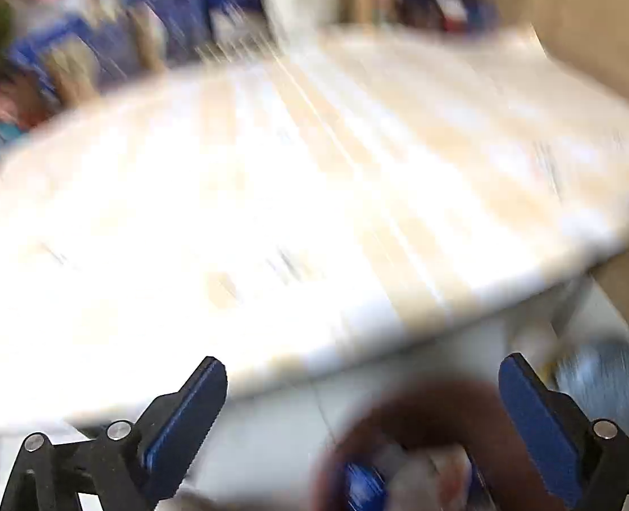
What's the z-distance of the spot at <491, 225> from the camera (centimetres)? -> 23.0 cm
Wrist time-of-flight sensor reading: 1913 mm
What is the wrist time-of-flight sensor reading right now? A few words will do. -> It reads 1913 mm.
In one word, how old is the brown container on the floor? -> Unknown
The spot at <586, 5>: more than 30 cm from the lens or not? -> Yes
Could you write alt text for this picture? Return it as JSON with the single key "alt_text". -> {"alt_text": "Blurry view past two dark gripper fingers of a pale checked tabletop, with a round brown container on the tiled floor below."}
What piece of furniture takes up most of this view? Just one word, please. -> Table
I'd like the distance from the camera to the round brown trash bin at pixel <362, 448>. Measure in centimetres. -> 32.8 cm
